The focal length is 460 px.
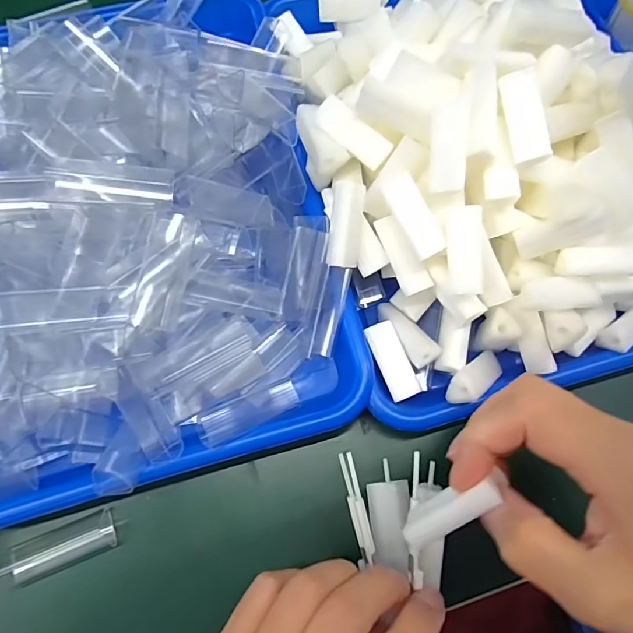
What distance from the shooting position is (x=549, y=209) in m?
0.240

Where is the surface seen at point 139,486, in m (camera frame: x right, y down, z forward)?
(-0.085, 0.083, 0.234)

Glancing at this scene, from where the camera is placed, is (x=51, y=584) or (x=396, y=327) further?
(x=51, y=584)

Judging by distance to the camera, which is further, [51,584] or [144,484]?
[51,584]

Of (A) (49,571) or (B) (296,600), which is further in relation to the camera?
(A) (49,571)

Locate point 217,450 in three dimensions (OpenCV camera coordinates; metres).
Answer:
(-0.052, 0.072, 0.255)

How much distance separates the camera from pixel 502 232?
0.825ft

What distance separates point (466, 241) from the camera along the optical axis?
0.229 m

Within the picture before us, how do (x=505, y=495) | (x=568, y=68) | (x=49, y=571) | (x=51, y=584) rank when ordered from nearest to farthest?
1. (x=505, y=495)
2. (x=568, y=68)
3. (x=49, y=571)
4. (x=51, y=584)

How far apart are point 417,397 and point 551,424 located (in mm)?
94

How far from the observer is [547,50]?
0.231 m

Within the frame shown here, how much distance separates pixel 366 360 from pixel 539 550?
0.415 ft

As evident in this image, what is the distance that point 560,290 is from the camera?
240mm

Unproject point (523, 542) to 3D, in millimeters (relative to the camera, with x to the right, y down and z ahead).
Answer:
(76, 83, 165)

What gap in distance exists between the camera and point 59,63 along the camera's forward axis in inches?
11.03

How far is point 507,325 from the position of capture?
244mm

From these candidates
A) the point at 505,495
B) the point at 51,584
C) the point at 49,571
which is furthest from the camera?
the point at 51,584

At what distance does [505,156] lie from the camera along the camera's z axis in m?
0.230

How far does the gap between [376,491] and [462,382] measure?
7.4cm

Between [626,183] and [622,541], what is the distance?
176mm

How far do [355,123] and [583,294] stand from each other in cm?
15.8

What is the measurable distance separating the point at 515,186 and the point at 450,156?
1.54 inches

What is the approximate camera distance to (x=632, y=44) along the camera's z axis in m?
0.336
